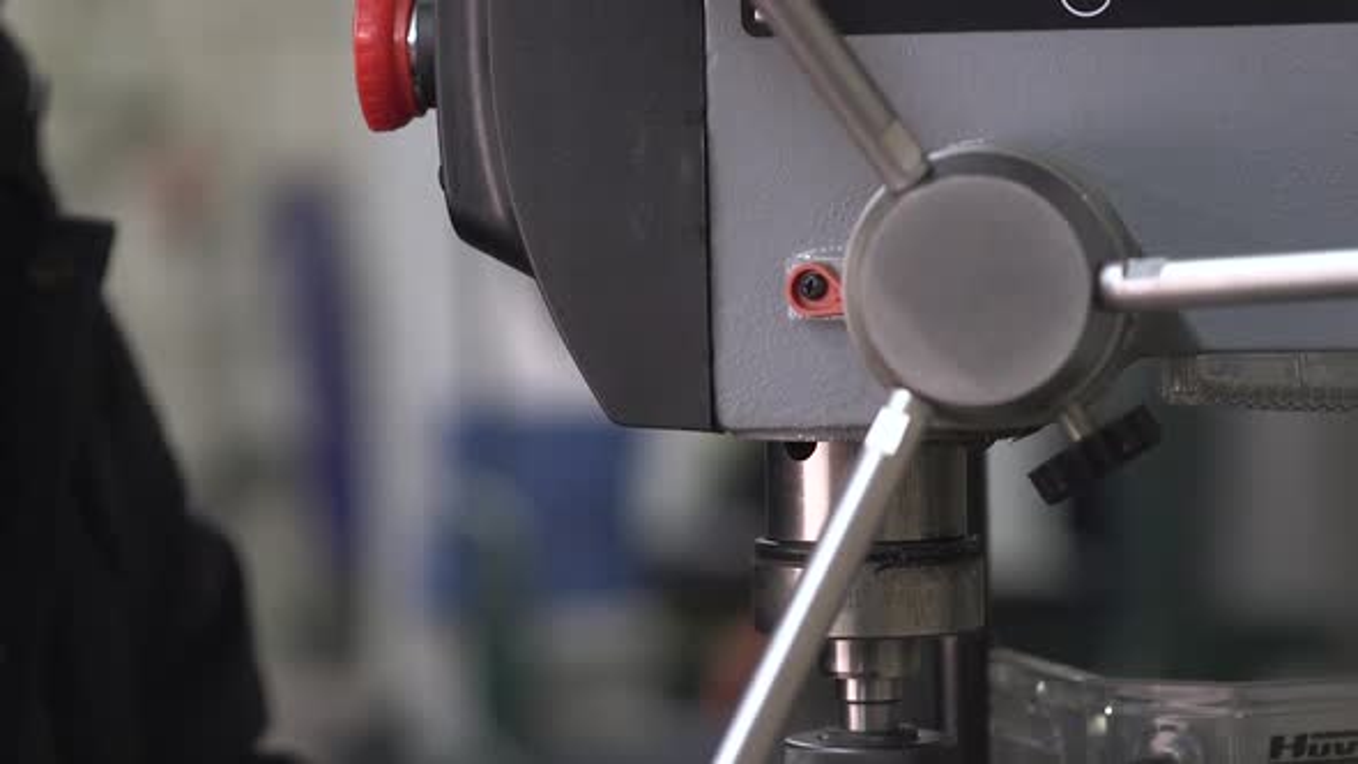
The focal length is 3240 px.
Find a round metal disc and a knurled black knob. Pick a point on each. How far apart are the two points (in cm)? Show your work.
Round metal disc: at (983, 286), depth ≈ 81.9 cm
Knurled black knob: at (1096, 456), depth ≈ 84.2 cm
Offset across the image ≈ 5.4 cm
Depth offset = 84.2 − 81.9 = 2.3 cm
Straight-line distance = √(offset across the image² + depth offset²) = √(5.4² + 2.3²) = 5.9 cm
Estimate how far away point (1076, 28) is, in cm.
85.5
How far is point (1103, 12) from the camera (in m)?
0.86
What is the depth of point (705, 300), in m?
0.87
